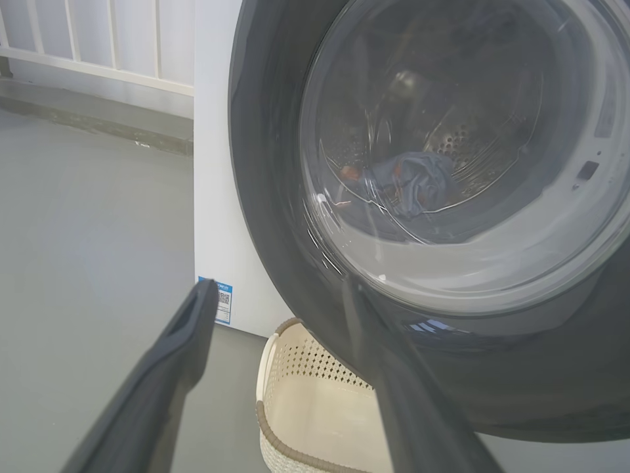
[request] checking depth order, the surface at column 314, row 446 or the white railing at pixel column 73, row 64 nearer the camera? Tell me briefly.
[reply] The closer one is the surface at column 314, row 446.
[request] When you look at this photo, can you tell me which of the two, the surface at column 167, row 188 or the surface at column 126, row 89, is positioned farther away from the camera that took it? Tell me briefly.
[reply] The surface at column 126, row 89.
[request] does the camera sit more than 0.15 m from the surface at column 216, row 58
[reply] Yes
[request] Of the surface at column 178, row 133 and the surface at column 354, row 441, which lies nearer to the camera? Tell me briefly.
[reply] The surface at column 354, row 441 is closer.
[request] how far apart the surface at column 314, row 446 and the white railing at pixel column 73, row 64
Round it. Tell me briefly.
[reply] Estimated: 1.32 m.
[request] The surface at column 331, row 410 — depth? Round it. Tell me briefly.
[reply] It's 0.55 m away.
